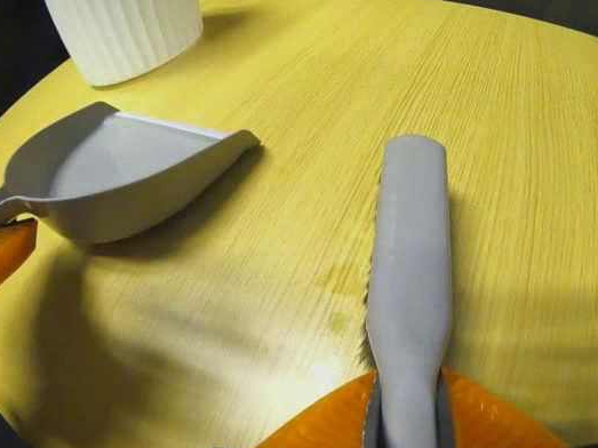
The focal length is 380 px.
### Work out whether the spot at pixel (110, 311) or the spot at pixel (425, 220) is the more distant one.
spot at pixel (110, 311)

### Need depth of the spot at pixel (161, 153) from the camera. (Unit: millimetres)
248

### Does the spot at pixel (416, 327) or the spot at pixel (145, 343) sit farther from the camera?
spot at pixel (145, 343)

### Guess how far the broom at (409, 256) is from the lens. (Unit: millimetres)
121

